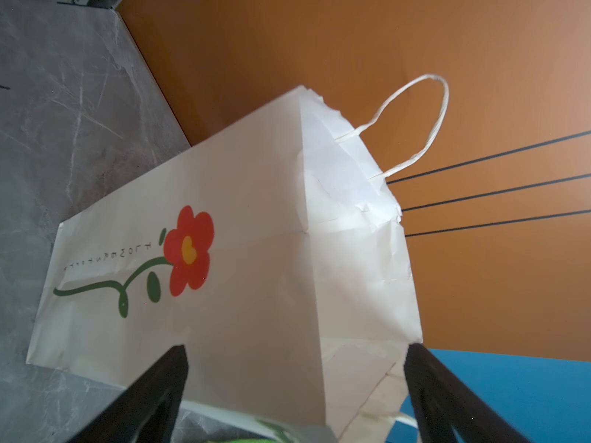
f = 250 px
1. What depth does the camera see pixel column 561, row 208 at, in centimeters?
Looks like 24.1 centimeters.
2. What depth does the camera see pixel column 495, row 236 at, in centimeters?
Looks like 27.9 centimeters.
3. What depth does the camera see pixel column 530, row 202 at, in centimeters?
Looks like 25.0 centimeters.
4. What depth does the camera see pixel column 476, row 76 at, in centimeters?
Looks like 21.9 centimeters.
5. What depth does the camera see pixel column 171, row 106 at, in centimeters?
Looks like 36.6 centimeters.
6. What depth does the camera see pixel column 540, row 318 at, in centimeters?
Looks like 30.3 centimeters.
